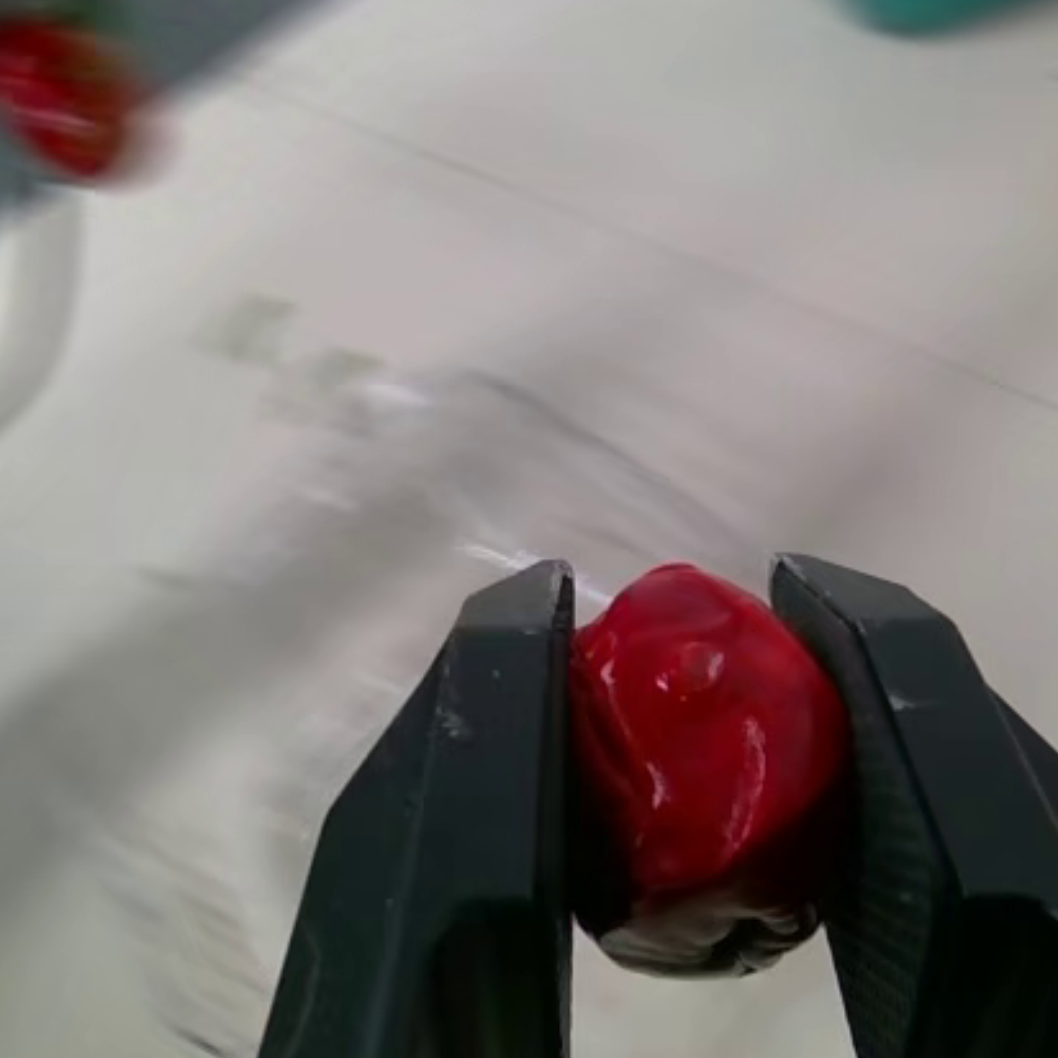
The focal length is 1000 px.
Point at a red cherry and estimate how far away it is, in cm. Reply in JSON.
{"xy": [710, 733], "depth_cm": 7.0}
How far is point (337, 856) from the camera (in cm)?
6.2
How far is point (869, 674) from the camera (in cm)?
7.0
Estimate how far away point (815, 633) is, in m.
0.080
